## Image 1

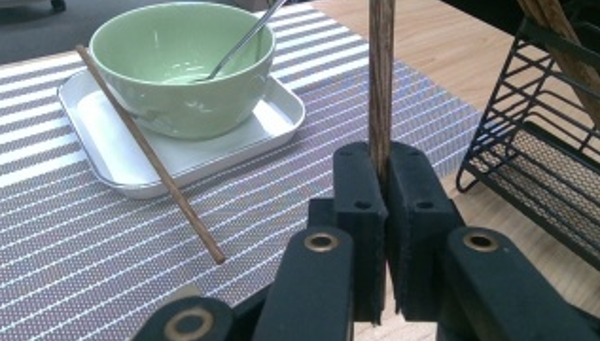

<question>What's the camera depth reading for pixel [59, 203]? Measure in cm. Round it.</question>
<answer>26 centimetres</answer>
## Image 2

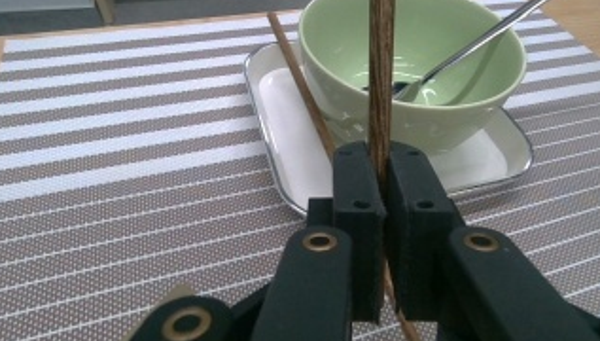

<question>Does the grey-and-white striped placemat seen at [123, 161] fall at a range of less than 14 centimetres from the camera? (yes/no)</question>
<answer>no</answer>
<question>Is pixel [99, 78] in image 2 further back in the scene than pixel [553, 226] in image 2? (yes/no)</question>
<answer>yes</answer>
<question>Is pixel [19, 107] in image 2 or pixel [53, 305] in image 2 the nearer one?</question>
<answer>pixel [53, 305] in image 2</answer>
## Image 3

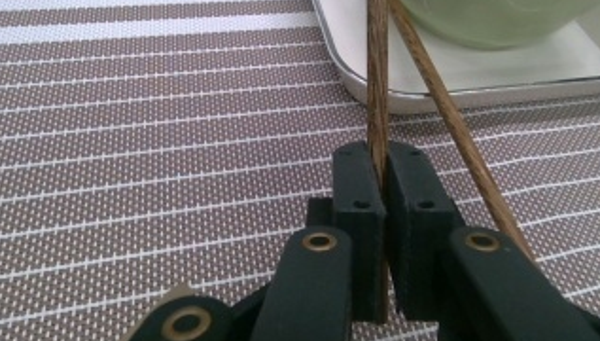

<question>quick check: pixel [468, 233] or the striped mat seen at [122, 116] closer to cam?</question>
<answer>pixel [468, 233]</answer>
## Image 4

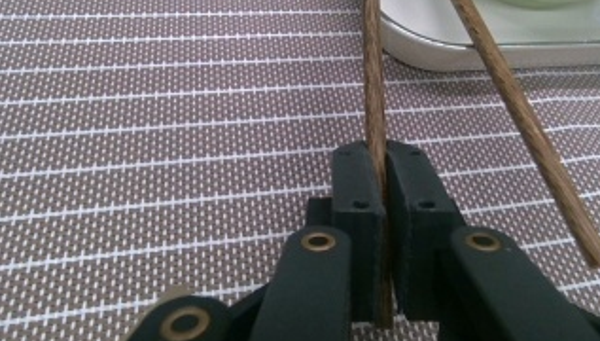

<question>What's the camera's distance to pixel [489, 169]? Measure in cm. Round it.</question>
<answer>13 centimetres</answer>
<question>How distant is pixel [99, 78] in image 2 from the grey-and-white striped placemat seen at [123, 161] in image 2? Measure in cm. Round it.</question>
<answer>8 centimetres</answer>
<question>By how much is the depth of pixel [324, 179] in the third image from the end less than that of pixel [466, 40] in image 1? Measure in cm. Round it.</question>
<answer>23 centimetres</answer>
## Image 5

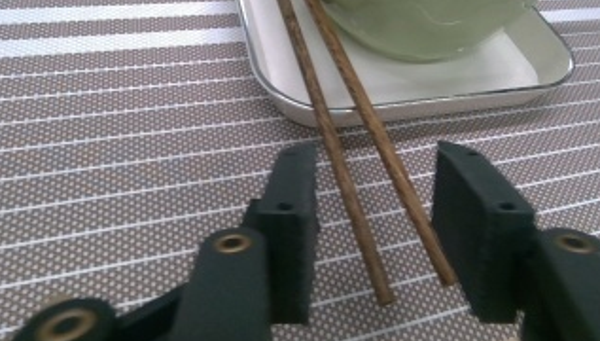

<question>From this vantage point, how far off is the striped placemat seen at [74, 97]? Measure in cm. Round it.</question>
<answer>17 centimetres</answer>
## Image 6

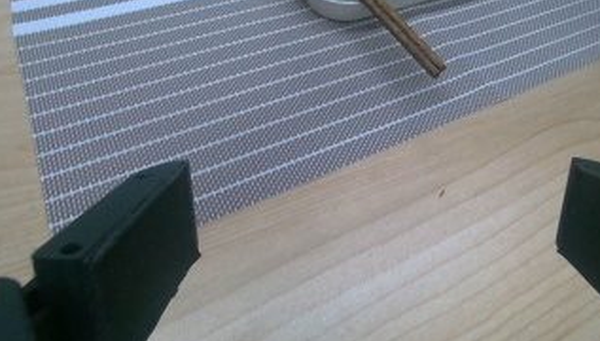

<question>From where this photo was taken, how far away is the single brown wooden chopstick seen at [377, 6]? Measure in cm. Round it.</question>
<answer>22 centimetres</answer>
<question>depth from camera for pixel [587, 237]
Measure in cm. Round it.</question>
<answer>8 centimetres</answer>
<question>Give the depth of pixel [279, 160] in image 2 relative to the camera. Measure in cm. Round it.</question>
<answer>24 centimetres</answer>
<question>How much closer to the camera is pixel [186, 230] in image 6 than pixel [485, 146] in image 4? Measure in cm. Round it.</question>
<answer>4 centimetres</answer>
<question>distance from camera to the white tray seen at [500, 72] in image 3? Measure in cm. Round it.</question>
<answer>18 centimetres</answer>
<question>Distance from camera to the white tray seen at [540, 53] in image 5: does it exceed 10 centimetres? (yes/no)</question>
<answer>yes</answer>
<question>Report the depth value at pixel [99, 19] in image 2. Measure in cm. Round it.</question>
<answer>134 centimetres</answer>
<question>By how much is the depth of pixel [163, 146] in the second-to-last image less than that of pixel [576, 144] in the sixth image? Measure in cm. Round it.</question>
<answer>5 centimetres</answer>
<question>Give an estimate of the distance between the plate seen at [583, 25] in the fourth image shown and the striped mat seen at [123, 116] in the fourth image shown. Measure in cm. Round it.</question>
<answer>18 centimetres</answer>
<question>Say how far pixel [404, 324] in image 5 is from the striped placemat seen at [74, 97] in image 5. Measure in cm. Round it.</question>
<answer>15 centimetres</answer>
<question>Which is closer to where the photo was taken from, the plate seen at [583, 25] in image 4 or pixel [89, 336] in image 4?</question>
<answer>pixel [89, 336] in image 4</answer>
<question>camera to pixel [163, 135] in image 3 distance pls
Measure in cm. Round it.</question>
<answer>15 centimetres</answer>
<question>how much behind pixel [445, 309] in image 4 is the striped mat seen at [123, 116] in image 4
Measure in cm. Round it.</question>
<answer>5 centimetres</answer>
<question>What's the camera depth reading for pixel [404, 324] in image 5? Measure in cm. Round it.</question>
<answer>13 centimetres</answer>
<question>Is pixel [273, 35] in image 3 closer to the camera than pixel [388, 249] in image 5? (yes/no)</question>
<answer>no</answer>
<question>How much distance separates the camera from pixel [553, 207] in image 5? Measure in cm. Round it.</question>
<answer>16 centimetres</answer>
